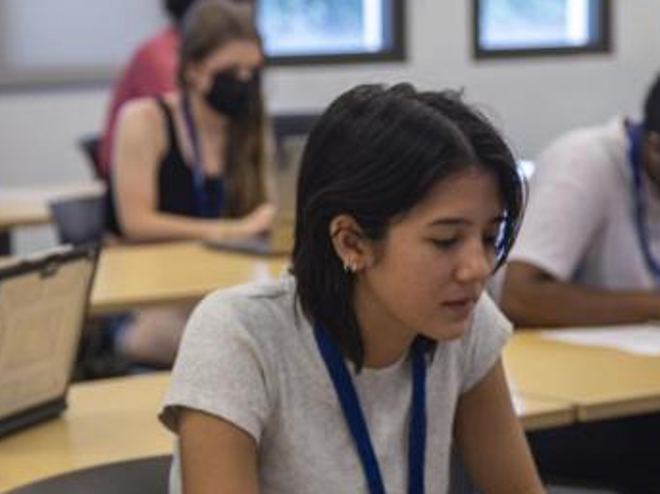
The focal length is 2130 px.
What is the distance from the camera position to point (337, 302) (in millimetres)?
2511

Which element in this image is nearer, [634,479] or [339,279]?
[339,279]

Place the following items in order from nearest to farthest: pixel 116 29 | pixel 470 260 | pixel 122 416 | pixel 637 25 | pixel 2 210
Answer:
1. pixel 470 260
2. pixel 122 416
3. pixel 2 210
4. pixel 116 29
5. pixel 637 25

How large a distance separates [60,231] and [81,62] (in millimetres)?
2637

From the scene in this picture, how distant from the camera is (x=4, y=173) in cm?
821

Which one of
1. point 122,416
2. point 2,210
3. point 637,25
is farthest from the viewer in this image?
point 637,25

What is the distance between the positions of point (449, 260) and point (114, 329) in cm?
353

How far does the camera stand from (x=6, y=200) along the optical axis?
6.74 metres

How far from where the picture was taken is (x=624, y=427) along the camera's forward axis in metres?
4.02

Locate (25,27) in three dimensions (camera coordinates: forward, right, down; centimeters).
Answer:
(820, -115, -83)

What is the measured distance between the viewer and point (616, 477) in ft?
13.0

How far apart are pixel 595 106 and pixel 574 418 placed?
21.9 feet

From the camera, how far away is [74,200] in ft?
19.1

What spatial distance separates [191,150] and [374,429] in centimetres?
284

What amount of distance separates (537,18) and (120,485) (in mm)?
7386

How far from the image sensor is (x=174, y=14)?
7.00m

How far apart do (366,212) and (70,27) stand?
6.04m

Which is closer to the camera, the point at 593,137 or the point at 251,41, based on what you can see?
the point at 593,137

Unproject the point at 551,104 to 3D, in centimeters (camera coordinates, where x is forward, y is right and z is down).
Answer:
(981, 102, -66)

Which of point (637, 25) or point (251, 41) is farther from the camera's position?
point (637, 25)

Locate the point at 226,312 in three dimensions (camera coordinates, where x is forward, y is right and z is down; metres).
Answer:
(2.53, -0.12, 0.08)

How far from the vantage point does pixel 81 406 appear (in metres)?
3.56

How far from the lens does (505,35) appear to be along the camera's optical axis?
9787mm
